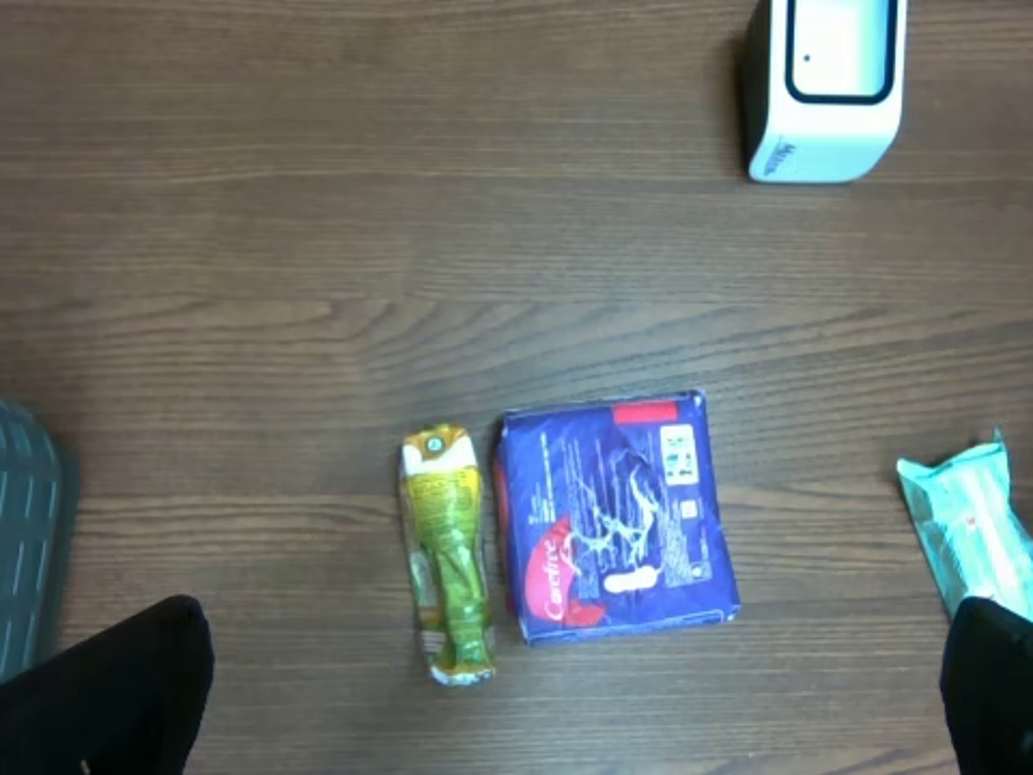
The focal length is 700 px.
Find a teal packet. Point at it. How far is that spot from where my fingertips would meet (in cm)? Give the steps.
Where the fingertips would meet: at (559, 636), depth: about 9.5 cm
Teal packet: at (984, 558), depth: about 42.2 cm
Forward = object depth - fingertip depth = 42.2 - 9.5 = 32.7 cm
Right of the fingertips: about 25.5 cm
Down from the fingertips: about 6.9 cm
Straight-line distance = sqrt(forward^2 + right^2 + down^2) = sqrt(32.7^2 + 25.5^2 + 6.9^2) = 42.0 cm
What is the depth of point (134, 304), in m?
0.435
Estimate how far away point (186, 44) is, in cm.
47.1
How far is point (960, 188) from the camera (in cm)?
50.9
